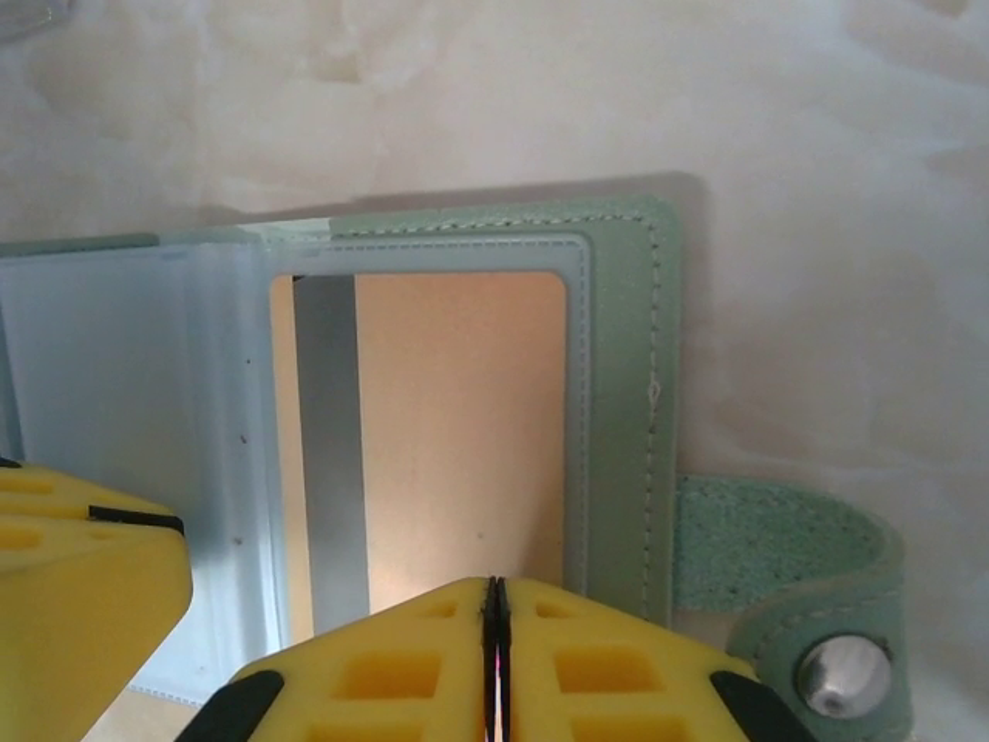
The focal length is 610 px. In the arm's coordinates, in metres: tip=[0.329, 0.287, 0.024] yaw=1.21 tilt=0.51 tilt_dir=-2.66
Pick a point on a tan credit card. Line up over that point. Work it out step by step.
Tan credit card: at (456, 425)
Spot straight below the gripper: (519, 582)
Gap right in the image ≈ -0.011 m
Gap up in the image ≈ 0.026 m
Image right, in the arm's axes = (cos(yaw), sin(yaw)) = (cos(1.21), sin(1.21)) = (0.353, 0.936)
Image up, in the arm's axes = (-sin(yaw), cos(yaw)) = (-0.936, 0.353)
Move = gap right · image right + gap up · image up = -0.011 · (0.353, 0.936) + 0.026 · (-0.936, 0.353) = (-0.028, -0.001) m
Goal = tip + move = (0.329, 0.287) + (-0.028, -0.001) = (0.301, 0.286) m
Length of the move = √((-0.028)² + (-0.001)²) = 0.028 m
Lined up to begin with (within 0.02 m)? 0.028 ≥ 0.02, so no
